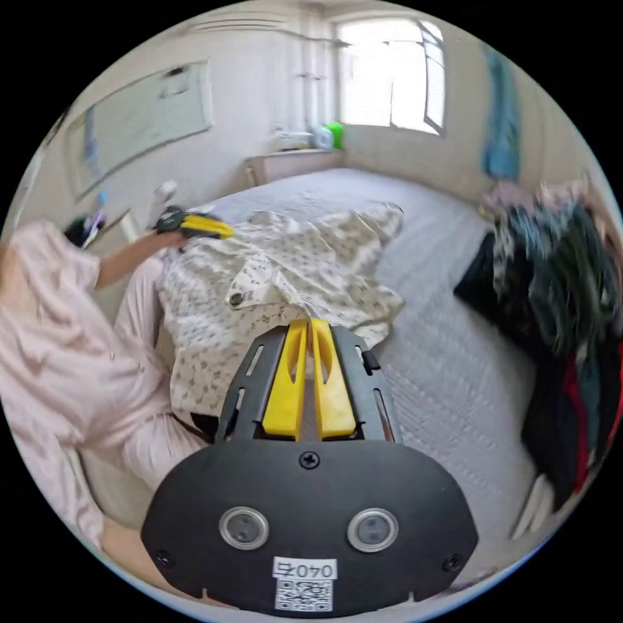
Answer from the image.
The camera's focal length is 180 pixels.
Which is nearer in depth, the surface at 235,217 or the surface at 421,363? Answer: The surface at 421,363.
which is nearer, the surface at 365,254 or the surface at 403,406 Answer: The surface at 403,406.
i need the depth for the surface at 464,400
(in cm) A rough figure will do. Answer: 24 centimetres.
What is the true 3D distance from the surface at 235,217 to the surface at 421,363 (cm)? A rough figure will do. Answer: 97 centimetres.
Determine whether the surface at 435,438 is located at a distance greater than 8.7 centimetres from the camera. Answer: Yes.
What distance is the surface at 357,395 from the camera at (cm)? A rough figure will do. Answer: 7 centimetres.
